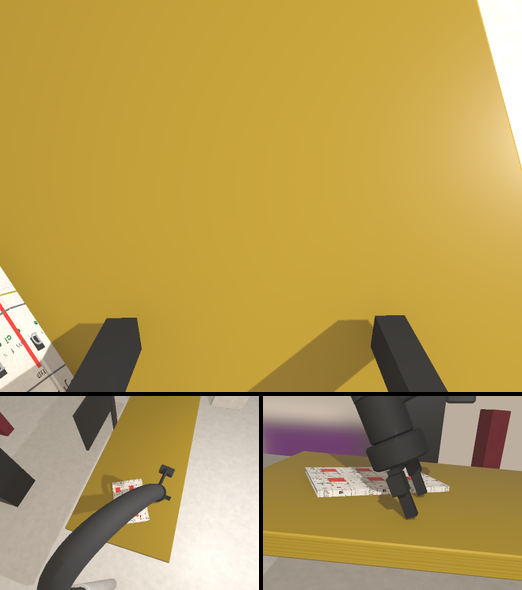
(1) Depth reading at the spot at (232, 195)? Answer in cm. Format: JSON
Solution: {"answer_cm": 14.8}
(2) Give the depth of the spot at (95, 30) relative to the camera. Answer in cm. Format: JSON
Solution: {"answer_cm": 15.5}
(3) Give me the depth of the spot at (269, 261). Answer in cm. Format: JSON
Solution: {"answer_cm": 14.6}
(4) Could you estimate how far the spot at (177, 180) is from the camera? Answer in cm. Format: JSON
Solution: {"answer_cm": 14.9}
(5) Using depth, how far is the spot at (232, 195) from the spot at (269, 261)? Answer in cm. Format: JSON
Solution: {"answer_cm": 3.1}
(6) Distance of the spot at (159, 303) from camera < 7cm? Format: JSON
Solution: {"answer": false}
